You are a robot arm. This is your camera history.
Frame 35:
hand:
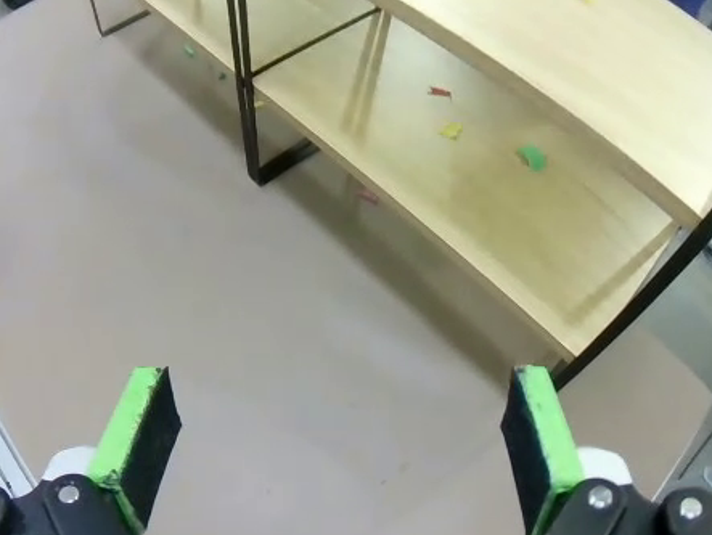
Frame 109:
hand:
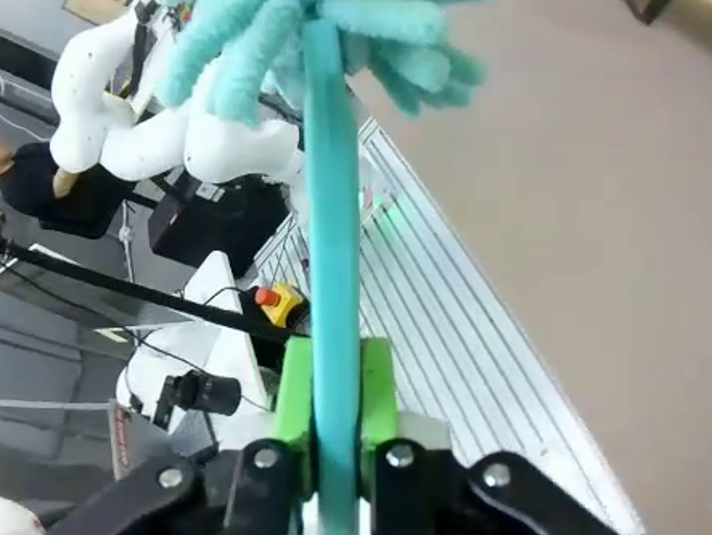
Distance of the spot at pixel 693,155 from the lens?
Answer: 58.6cm
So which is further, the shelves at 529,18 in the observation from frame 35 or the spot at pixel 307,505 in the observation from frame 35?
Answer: The spot at pixel 307,505 in the observation from frame 35
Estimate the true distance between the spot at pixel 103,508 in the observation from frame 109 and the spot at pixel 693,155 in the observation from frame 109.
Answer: 68.2cm
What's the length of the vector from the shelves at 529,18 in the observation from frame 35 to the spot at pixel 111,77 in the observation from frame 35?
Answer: 64.5cm
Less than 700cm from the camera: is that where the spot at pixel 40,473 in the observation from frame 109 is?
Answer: Yes
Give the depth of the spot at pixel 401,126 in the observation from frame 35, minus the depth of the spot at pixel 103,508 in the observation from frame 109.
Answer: 43.6cm
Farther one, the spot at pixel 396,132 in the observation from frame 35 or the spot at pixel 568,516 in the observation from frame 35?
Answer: The spot at pixel 396,132 in the observation from frame 35
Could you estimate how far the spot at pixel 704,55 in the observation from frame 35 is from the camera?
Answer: 33.8cm
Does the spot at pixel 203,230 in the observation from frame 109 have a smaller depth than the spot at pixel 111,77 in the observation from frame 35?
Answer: No
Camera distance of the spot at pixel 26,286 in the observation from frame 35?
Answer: 58.9cm
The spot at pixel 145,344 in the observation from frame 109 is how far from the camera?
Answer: 145.4cm
